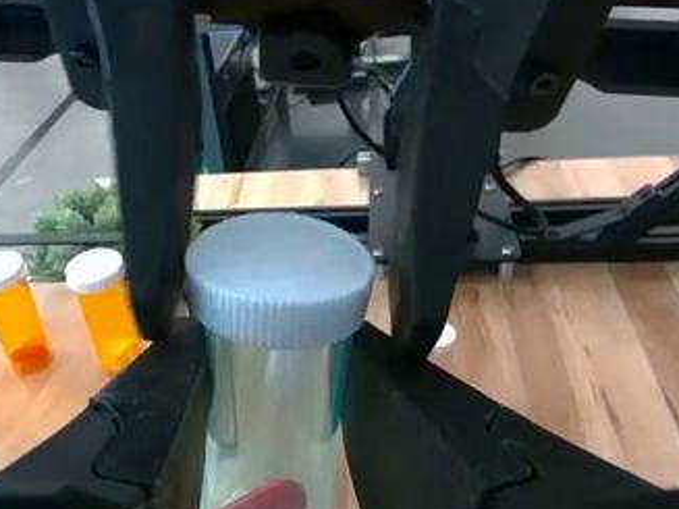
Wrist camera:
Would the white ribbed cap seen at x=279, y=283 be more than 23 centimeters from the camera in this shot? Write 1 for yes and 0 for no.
0
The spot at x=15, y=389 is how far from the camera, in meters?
0.315 meters.
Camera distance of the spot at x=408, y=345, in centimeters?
9.8 centimeters.
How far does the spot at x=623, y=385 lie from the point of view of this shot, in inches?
19.8 inches.
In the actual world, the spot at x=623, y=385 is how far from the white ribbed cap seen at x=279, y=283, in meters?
0.462 meters.
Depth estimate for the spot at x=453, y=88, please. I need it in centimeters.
9.9 centimeters.
